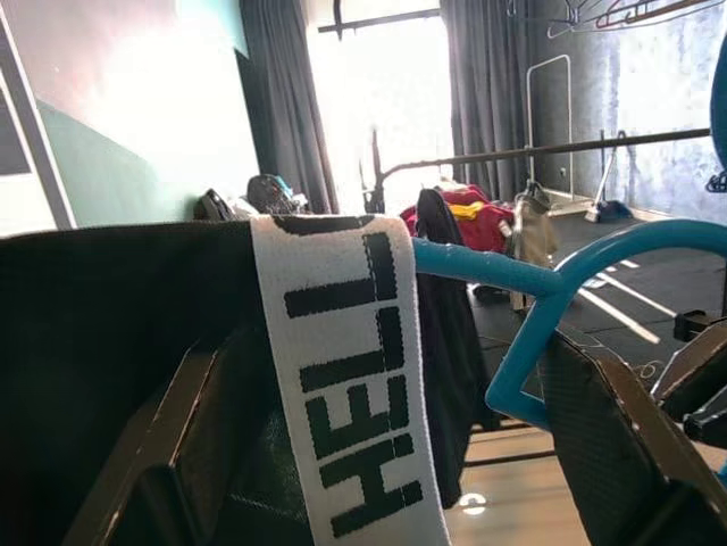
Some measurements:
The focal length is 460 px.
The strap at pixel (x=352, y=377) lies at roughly 9.0 centimetres from the camera.
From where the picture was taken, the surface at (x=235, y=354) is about 8.7 centimetres away.
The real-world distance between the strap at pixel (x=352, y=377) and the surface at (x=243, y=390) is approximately 2.1 centimetres.
